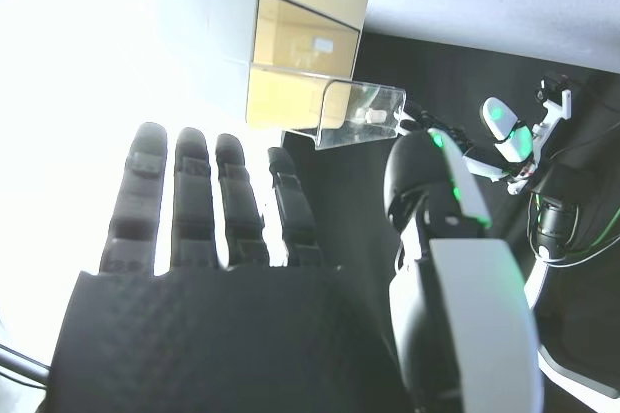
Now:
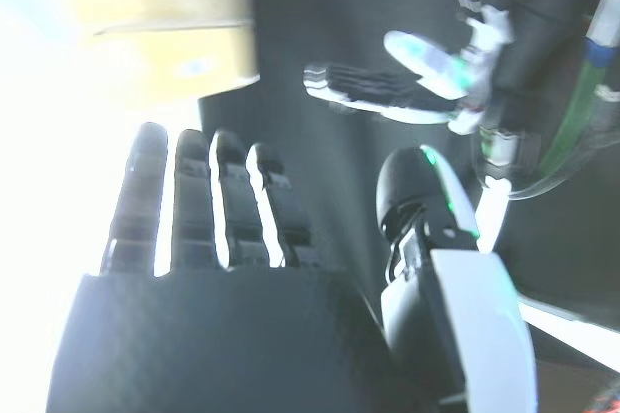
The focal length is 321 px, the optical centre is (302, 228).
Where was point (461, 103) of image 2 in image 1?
[520, 168]
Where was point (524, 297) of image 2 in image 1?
[563, 368]
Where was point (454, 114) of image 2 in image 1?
[513, 178]
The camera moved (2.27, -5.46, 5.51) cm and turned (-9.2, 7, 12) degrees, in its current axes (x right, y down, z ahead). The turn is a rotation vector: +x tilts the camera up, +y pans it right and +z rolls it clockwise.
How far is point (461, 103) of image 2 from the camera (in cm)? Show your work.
Match in image 1: (520, 168)
Lens distortion: too large to triangulate
Depth: about 42.9 cm
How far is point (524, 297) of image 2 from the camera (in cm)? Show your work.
Match in image 1: (563, 368)
Lens distortion: too large to triangulate
Depth: about 49.6 cm
